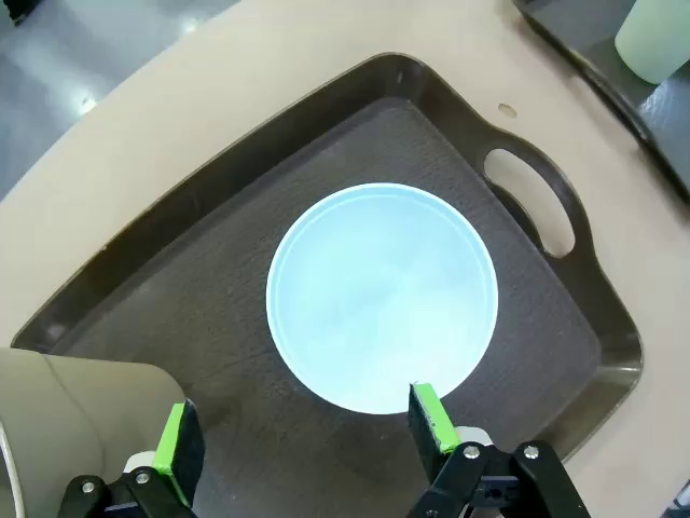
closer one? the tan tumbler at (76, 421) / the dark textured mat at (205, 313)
the tan tumbler
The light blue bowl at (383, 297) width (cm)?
11.3 centimeters
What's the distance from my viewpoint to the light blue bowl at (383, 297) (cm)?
18.7 centimeters
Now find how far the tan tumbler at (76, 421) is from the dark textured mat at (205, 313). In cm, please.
13.0 centimeters
